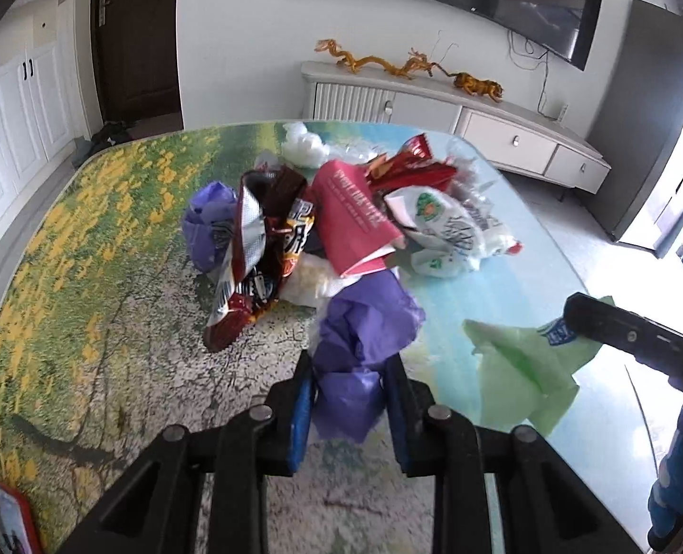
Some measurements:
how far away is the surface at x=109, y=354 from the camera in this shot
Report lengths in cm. around 13.2 centimetres
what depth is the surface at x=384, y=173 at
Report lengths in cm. around 19.6 centimetres
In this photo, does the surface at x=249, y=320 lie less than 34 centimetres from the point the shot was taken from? yes
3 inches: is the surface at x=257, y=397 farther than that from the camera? yes
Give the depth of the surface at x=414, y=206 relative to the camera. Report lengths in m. around 0.175 metres
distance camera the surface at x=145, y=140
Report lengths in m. around 0.311 metres
